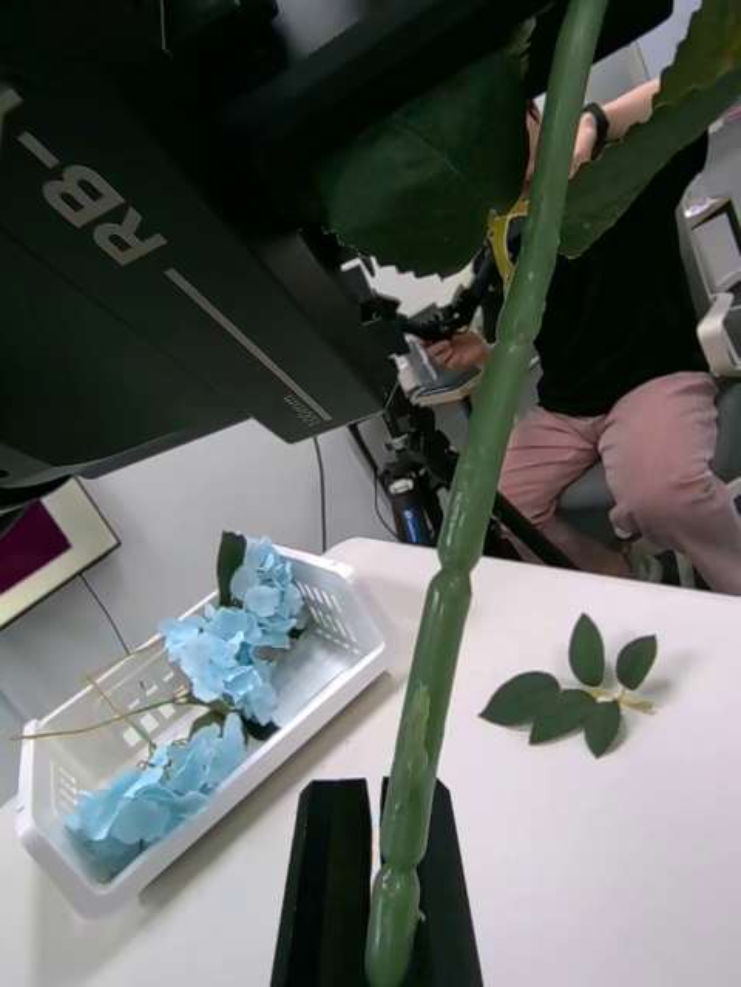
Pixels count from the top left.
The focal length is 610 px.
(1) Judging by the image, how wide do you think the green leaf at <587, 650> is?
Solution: Around 2.7 centimeters.
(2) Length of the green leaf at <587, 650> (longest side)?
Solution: Around 5.6 centimeters.
